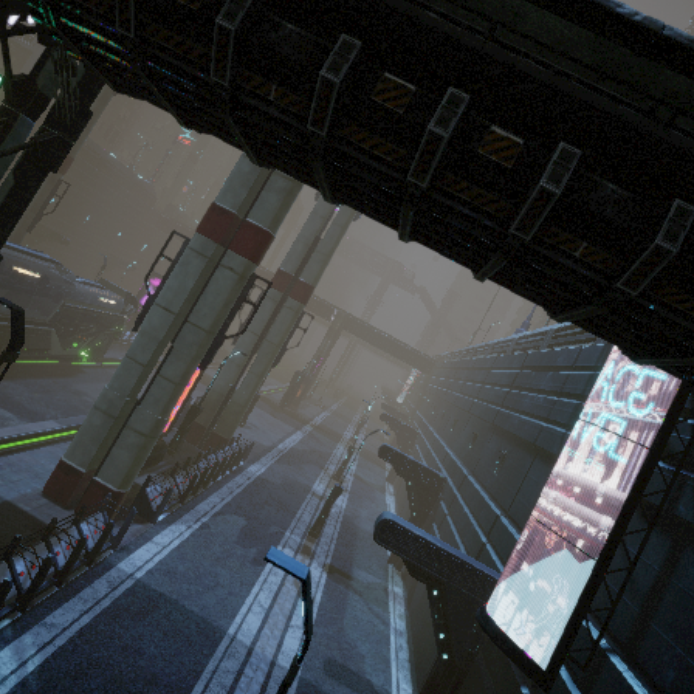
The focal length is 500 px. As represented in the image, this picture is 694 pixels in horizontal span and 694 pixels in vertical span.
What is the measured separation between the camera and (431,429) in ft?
123

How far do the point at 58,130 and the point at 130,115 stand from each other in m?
64.6

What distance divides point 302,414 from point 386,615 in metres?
33.9

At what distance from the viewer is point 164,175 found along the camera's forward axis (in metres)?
79.1

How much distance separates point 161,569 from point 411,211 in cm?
1368

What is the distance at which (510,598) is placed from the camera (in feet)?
37.0

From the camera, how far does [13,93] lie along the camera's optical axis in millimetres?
8662

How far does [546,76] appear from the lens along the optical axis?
195 inches

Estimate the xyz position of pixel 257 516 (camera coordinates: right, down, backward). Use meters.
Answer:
(-3.78, 7.24, -22.24)

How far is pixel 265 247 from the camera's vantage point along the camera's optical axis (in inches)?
616

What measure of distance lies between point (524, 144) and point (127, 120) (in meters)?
70.7

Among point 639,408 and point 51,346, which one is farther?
point 51,346

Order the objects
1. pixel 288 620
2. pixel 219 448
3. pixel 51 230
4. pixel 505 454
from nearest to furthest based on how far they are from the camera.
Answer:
pixel 288 620 < pixel 505 454 < pixel 219 448 < pixel 51 230

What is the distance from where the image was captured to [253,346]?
26397 mm

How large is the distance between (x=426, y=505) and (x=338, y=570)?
5.62 metres

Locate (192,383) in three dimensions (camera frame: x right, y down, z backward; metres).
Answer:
(-6.64, 1.50, -22.13)

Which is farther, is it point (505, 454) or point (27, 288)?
point (27, 288)

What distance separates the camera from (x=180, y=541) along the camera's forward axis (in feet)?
56.3

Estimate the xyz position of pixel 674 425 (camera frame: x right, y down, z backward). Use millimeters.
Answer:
(5869, 1379, -8670)

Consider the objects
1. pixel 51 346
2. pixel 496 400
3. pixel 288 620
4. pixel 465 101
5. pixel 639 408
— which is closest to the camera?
pixel 465 101

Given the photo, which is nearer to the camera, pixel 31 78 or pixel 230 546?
pixel 31 78

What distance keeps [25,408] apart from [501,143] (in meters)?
24.9

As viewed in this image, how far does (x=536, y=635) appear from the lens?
1042 cm
